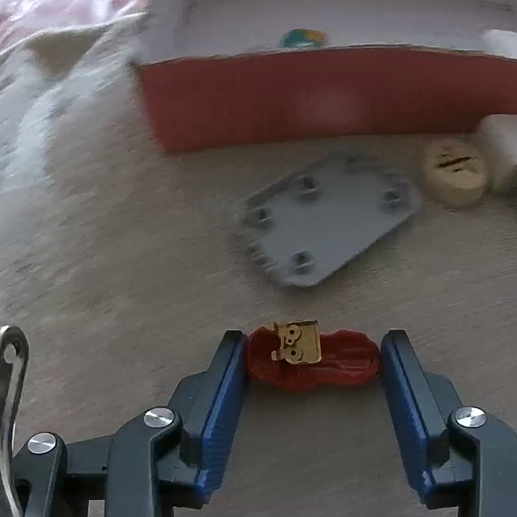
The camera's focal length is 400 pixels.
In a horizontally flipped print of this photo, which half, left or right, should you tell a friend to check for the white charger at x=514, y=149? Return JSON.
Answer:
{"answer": "left"}
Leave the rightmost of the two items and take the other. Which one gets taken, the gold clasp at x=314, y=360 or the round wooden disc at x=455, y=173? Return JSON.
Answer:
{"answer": "the gold clasp"}
